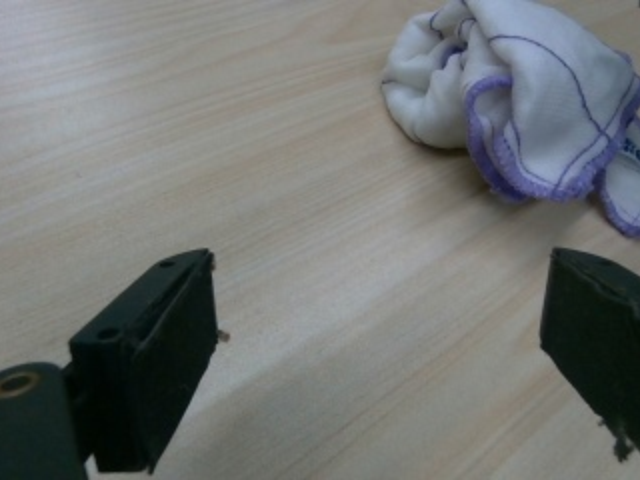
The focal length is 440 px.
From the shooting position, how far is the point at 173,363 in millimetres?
75

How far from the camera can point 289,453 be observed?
12.2 centimetres

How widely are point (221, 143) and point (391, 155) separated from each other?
0.243ft

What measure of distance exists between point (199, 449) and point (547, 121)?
0.530 feet

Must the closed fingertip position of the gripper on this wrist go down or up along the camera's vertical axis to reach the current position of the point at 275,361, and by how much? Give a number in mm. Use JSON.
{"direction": "down", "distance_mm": 30}

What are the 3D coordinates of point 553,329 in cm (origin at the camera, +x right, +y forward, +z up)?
(4.9, 8.8, -1.9)

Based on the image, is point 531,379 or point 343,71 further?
point 343,71

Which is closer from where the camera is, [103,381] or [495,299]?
[103,381]

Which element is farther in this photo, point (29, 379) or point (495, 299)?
point (495, 299)

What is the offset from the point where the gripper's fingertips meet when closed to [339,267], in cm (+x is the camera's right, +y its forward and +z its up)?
(-0.9, 4.5, -0.2)

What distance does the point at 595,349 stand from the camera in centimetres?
7.5

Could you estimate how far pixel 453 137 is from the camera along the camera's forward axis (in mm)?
188

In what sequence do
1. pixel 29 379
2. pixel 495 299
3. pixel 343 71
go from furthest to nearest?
pixel 343 71 > pixel 495 299 > pixel 29 379

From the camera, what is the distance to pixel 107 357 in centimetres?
6.3

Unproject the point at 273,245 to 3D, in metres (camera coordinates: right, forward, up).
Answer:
(-0.017, 0.160, -0.002)

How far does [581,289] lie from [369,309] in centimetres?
8.0

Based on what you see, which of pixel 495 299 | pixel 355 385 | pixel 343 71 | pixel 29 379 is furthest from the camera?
pixel 343 71

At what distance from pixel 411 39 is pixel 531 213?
10.1 centimetres

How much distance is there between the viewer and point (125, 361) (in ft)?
0.21

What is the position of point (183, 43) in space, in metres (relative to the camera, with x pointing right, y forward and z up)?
(-0.068, 0.220, 0.098)

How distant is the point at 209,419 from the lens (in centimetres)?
12.5

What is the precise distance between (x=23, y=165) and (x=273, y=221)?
0.311ft

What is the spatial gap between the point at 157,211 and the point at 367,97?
0.12 m

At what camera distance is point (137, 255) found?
0.498 feet

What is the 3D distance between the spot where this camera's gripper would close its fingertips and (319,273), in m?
0.05

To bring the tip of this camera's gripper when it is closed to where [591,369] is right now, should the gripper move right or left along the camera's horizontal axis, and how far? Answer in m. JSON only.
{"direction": "right", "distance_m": 0.033}

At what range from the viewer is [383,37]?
247 mm
